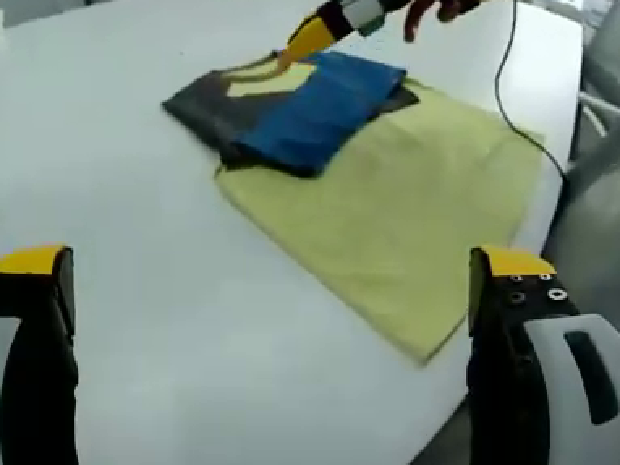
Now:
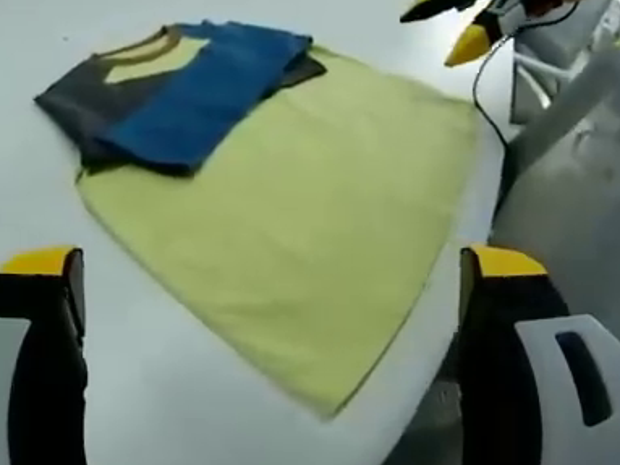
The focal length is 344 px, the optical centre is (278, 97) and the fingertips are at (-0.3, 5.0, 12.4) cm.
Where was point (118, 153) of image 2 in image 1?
[251, 155]
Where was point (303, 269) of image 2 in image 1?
[405, 253]
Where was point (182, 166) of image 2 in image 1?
[308, 169]
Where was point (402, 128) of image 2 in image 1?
[480, 152]
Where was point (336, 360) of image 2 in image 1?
[428, 321]
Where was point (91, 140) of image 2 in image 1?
[228, 143]
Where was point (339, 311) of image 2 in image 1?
[431, 285]
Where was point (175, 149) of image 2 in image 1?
[300, 155]
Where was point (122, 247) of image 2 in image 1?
[260, 228]
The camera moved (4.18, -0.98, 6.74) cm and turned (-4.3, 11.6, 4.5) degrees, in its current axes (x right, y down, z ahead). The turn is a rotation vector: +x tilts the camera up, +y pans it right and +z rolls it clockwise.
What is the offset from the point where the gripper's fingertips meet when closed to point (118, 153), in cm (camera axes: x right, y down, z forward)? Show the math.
Same point in image 1: (251, 155)
Lens distortion: too large to triangulate
Depth by eye: about 25.6 cm
Right of the camera: about -13.0 cm
Down from the camera: about 4.5 cm
Offset = (right, down, depth) - fingertips = (-13.0, 4.5, 25.6) - (-0.3, 5.0, 12.4) = (-12.7, -0.5, 13.2) cm
Between the fingers? no
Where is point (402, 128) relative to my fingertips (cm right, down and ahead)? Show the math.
Same point in image 1: (480, 152)
Lens distortion: too large to triangulate
Depth by eye: about 33.1 cm
Right of the camera: about 12.5 cm
Down from the camera: about 3.1 cm
Offset = (right, down, depth) - fingertips = (12.5, 3.1, 33.1) - (-0.3, 5.0, 12.4) = (12.8, -1.9, 20.7) cm
Between the fingers? no
